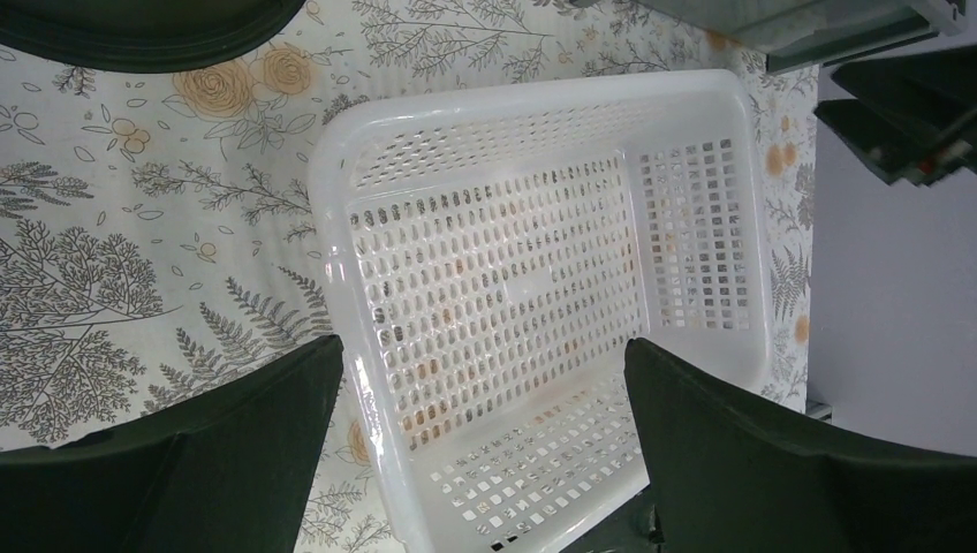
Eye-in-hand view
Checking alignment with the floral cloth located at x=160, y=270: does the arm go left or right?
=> Left.
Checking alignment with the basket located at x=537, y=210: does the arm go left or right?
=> Right.
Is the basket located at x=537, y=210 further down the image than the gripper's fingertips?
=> No.
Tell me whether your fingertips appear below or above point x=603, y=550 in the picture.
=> Above.
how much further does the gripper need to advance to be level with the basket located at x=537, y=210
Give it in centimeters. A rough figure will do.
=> 22 centimeters.
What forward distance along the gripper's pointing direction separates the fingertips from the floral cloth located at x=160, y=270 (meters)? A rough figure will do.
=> 0.09 meters.
